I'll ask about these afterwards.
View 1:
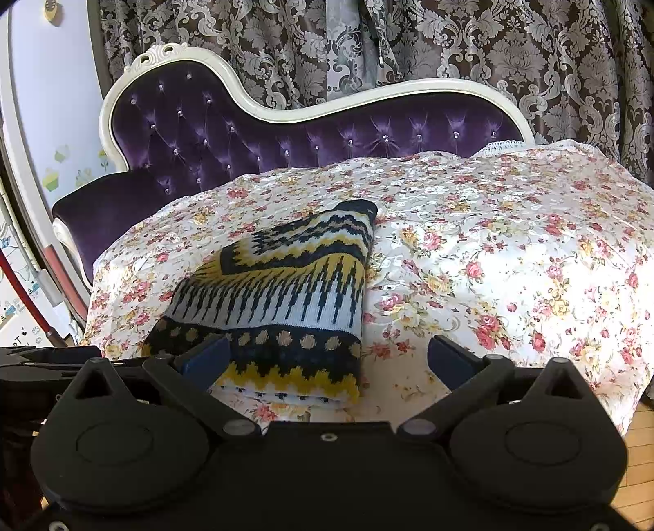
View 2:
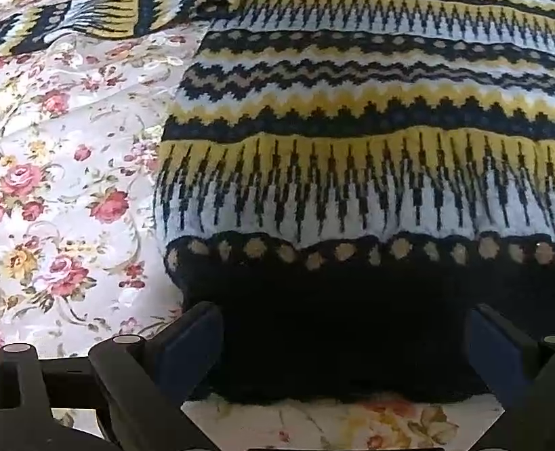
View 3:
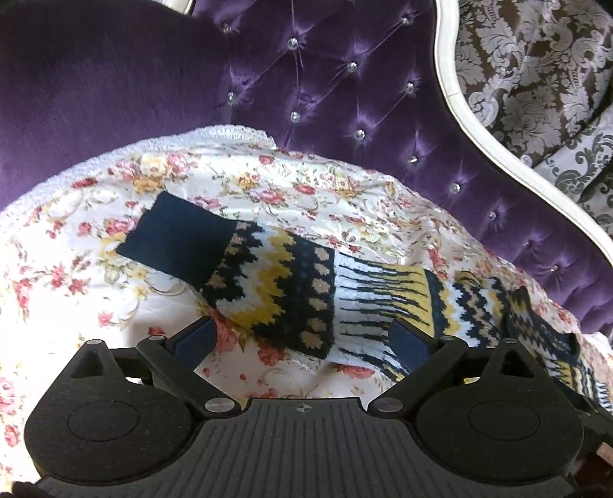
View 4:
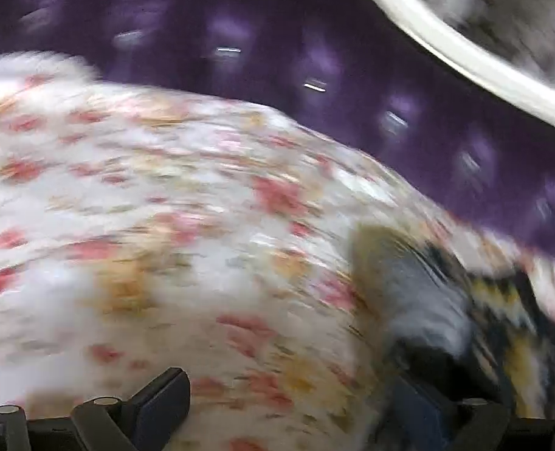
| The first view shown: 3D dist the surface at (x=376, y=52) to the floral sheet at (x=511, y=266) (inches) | 26.2 |
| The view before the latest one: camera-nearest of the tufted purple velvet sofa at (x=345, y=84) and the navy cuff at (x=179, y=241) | navy cuff |
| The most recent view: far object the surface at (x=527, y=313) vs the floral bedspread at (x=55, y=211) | surface at (x=527, y=313) |
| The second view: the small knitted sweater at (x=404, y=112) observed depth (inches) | 11.9 |
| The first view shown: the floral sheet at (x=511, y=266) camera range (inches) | 12.7 |
